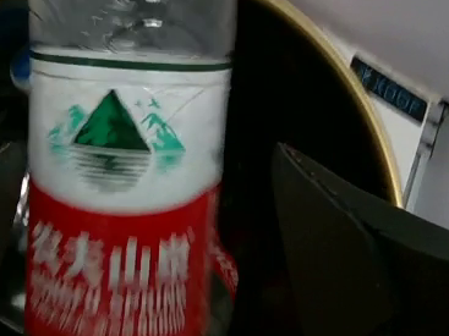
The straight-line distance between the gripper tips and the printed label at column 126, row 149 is 1.6 cm.
